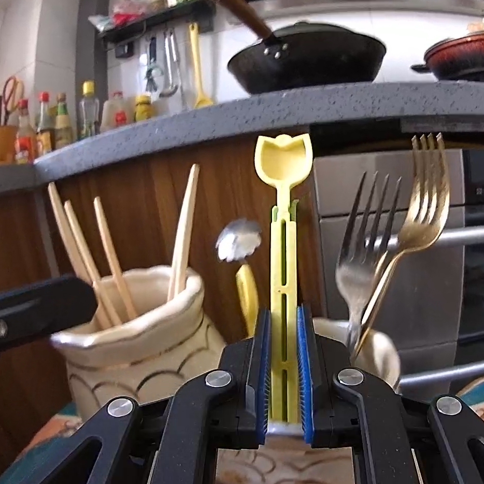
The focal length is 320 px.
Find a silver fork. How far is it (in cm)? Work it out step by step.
Location: (358, 264)
Edge pixels: (338, 256), (381, 267)
Size in pixels = √((381 - 338)² + (267 - 256)²) = 44 px
True size ≈ 2.2 cm
Distance from the camera = focal length · true size / size in pixels = 320 · 2.2 / 44 = 16.0 cm
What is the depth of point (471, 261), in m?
0.40
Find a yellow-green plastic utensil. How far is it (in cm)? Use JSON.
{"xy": [283, 161], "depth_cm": 14.4}
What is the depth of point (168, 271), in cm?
17.1
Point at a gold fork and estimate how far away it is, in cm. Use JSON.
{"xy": [421, 229], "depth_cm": 14.9}
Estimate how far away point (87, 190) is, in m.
0.43
